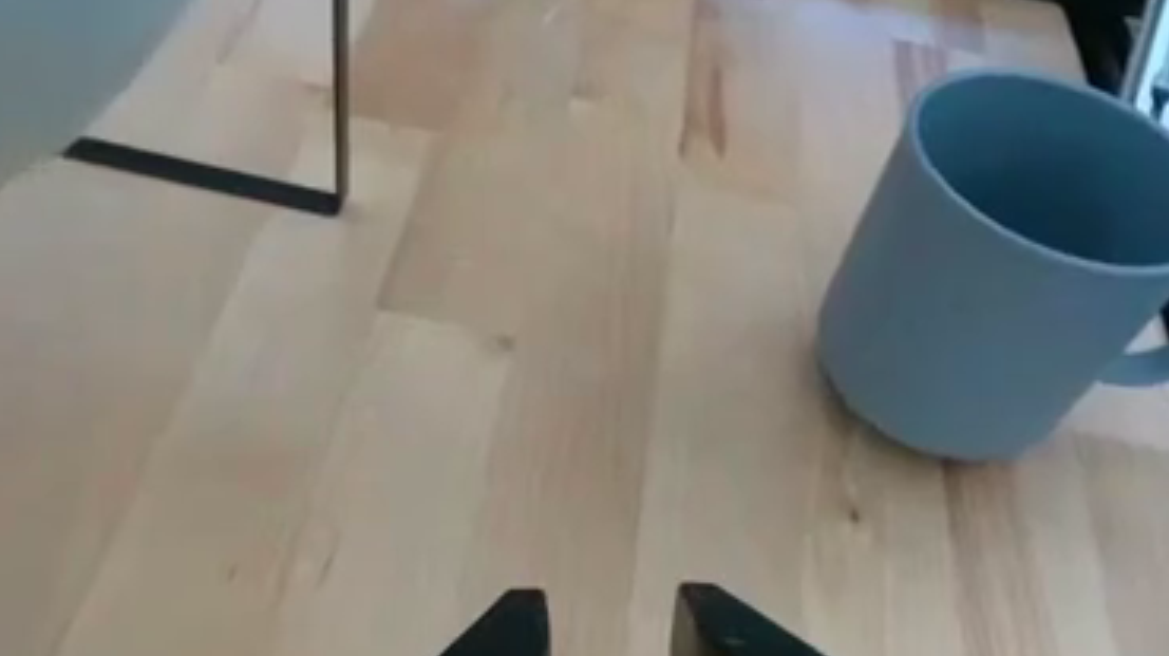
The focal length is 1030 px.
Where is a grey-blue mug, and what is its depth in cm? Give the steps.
Location: (1018, 251)
Edge pixels: (909, 448), (1154, 121)
Size in the image = sqrt((1154 - 909)**2 + (448 - 121)**2) = 409 px
Physical size ~ 11.4 cm
Distance = focal length * physical size / size in the image = 1030 * 11.4 / 409 = 28.7 cm
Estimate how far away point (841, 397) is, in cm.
33.6
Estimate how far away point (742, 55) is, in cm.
45.7
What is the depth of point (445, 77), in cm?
42.1
